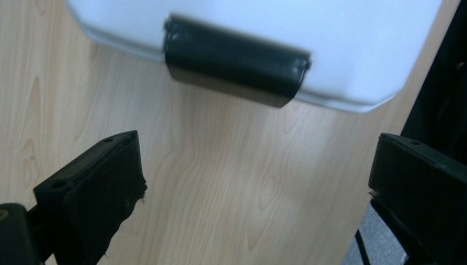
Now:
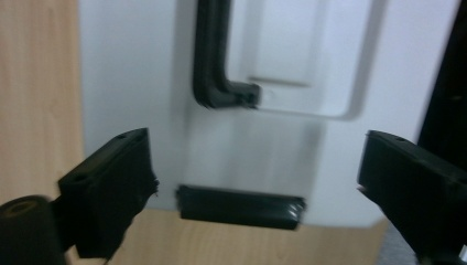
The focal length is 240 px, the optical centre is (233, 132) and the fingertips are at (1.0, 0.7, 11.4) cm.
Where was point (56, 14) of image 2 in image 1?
out of view
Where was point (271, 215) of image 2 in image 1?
[272, 70]
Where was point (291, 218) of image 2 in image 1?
[292, 76]
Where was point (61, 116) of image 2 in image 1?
[47, 13]
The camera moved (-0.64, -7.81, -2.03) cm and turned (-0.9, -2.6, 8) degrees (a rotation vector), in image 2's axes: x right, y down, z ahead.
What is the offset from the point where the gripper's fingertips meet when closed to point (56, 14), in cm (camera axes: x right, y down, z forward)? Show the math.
In image 1: out of view, so can't triangulate
Depth: about 24.1 cm
Right of the camera: about -18.0 cm
Down from the camera: about -12.0 cm
From the fingertips = (right, down, depth) - fingertips = (-18.0, -12.0, 24.1) - (1.0, 0.7, 11.4) = (-19.0, -12.7, 12.7) cm
If I closed now, would that point be between the fingertips? no
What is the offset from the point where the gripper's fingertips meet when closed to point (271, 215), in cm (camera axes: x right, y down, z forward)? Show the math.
In image 1: (272, 70)
Lens distortion: small
Without the rotation = (272, 70) rotated by (0.9, 2.6, -8) degrees = (274, 60)
Disparity in y = 60 - 215 = -155 px
Pixels from centre = 60 - 132 = -72 px
Depth = (focal length * move down - pixels from centre * move ahead) / disparity = (240 * (-7.81) - (-72) * (-2.03)) / (-155) = (-1874.4 - 146.16) / (-155) = -2020.56 / (-155) = 13.0 cm
Right of the camera = (x - centre x) * depth / focal length = (271 - 233) * 13.0 / 240 = 2.1 cm
Down from the camera = (y - centre y) * depth / focal length = (215 - 132) * 13.0 / 240 = 4.5 cm
From the fingertips = (right, down, depth) - fingertips = (2.1, 4.5, 13.0) - (1.0, 0.7, 11.4) = (1.1, 3.8, 1.6) cm
If I closed now, would that point be between the fingertips? no
